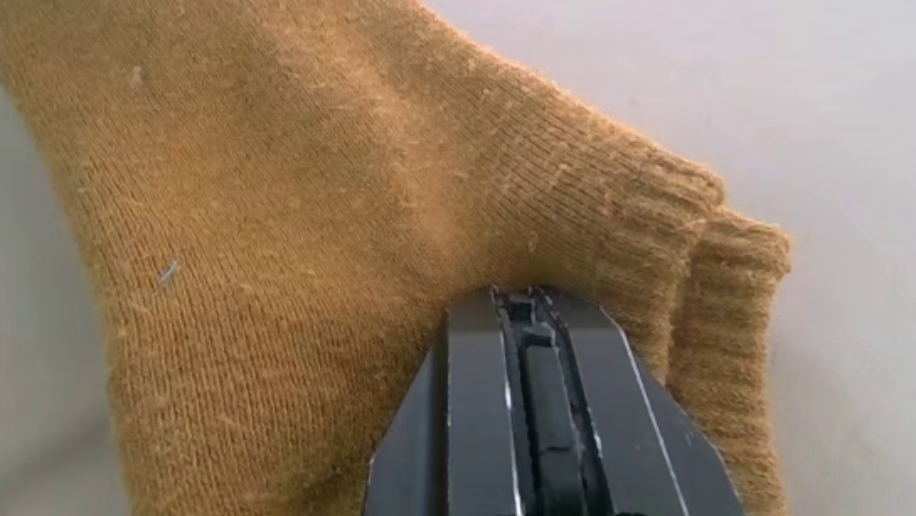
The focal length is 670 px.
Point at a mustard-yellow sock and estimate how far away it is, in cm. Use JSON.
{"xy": [292, 162], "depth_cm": 10.7}
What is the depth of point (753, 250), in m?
0.093
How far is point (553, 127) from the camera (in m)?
0.098
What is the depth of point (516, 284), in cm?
9.5
